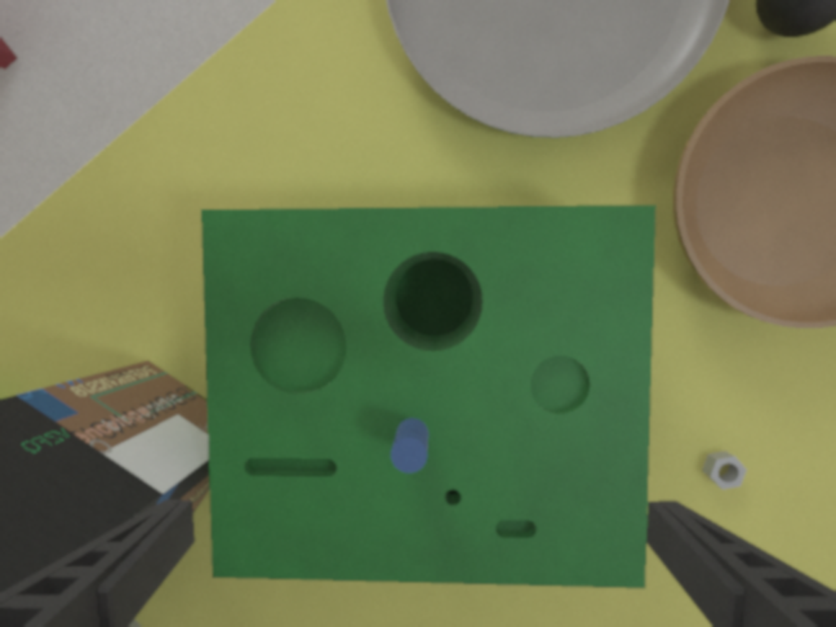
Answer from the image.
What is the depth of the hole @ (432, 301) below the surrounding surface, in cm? 5.7cm
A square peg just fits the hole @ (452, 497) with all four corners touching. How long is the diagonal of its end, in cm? 0.7cm
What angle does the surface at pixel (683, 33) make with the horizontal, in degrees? 26 deg
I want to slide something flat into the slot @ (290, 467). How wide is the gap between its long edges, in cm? 0.8cm
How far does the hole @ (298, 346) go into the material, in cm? 0.6cm
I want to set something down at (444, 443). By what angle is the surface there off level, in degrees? 0 deg
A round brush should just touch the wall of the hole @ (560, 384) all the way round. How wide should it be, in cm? 2.3cm
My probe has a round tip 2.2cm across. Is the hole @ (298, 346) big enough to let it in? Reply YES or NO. YES
